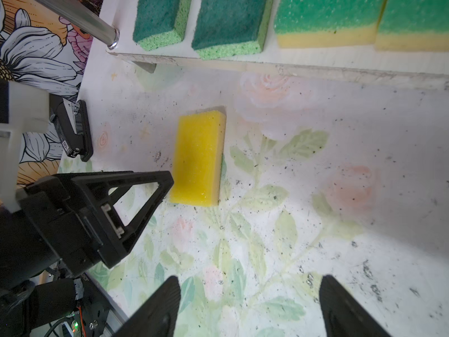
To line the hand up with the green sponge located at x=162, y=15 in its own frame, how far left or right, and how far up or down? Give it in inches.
left 3.5; up 5.6
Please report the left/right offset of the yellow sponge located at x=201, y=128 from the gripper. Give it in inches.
left 2.4
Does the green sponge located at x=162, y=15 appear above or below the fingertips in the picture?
above
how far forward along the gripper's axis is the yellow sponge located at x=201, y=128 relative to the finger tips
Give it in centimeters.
18.7
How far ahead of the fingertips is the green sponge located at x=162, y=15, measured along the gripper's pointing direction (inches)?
7.5
